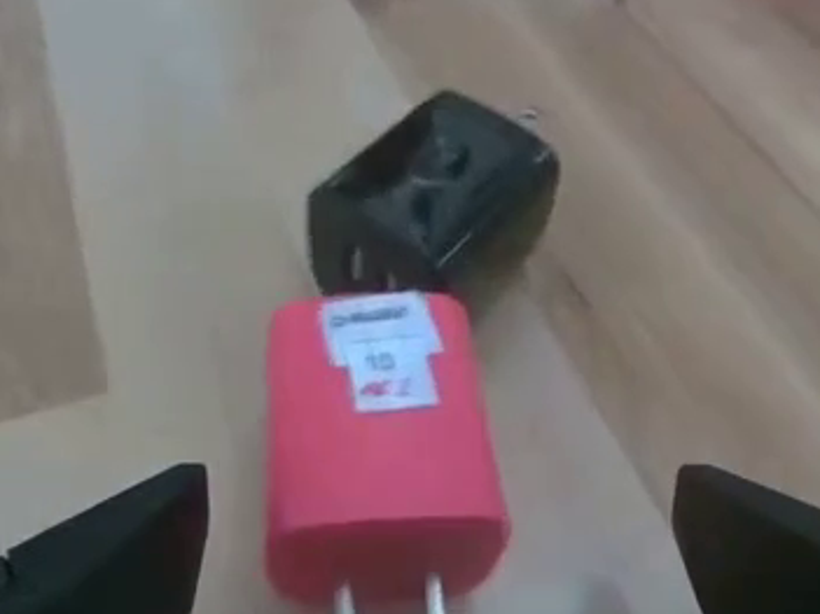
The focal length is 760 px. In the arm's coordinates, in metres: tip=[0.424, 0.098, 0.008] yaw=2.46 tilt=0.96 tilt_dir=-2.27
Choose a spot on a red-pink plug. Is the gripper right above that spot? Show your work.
Red-pink plug: at (384, 440)
Spot straight below the gripper: (446, 490)
Offset right in the picture ≈ -0.010 m
Offset up in the picture ≈ 0.002 m
Picture right, in the arm's axes = (cos(yaw), sin(yaw)) = (cos(2.46), sin(2.46)) = (-0.777, 0.630)
Picture up, in the arm's axes = (-sin(yaw), cos(yaw)) = (-0.630, -0.777)
Move = offset right × picture right + offset up × picture up = -0.010 × (-0.777, 0.630) + 0.002 × (-0.630, -0.777) = (0.007, -0.008) m
New position = tip + move = (0.424, 0.098) + (0.007, -0.008) = (0.431, 0.090) m
Length of the move = √(0.007² + (-0.008)²) = 0.011 m
Lined up (within 0.02 m)? 0.011 < 0.02, so yes
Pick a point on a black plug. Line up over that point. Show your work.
Black plug: at (435, 190)
Spot straight below the gripper: (446, 490)
Offset right in the picture ≈ 0.000 m
Offset up in the picture ≈ 0.054 m
Picture right, in the arm's axes = (cos(yaw), sin(yaw)) = (cos(2.46), sin(2.46)) = (-0.777, 0.630)
Picture up, in the arm's axes = (-sin(yaw), cos(yaw)) = (-0.630, -0.777)
Move = offset right × picture right + offset up × picture up = 0.000 × (-0.777, 0.630) + 0.054 × (-0.630, -0.777) = (-0.034, -0.042) m
New position = tip + move = (0.424, 0.098) + (-0.034, -0.042) = (0.390, 0.056) m
Length of the move = √((-0.034)² + (-0.042)²) = 0.054 m
Lined up already (within 0.02 m)? 0.054 ≥ 0.02, so no
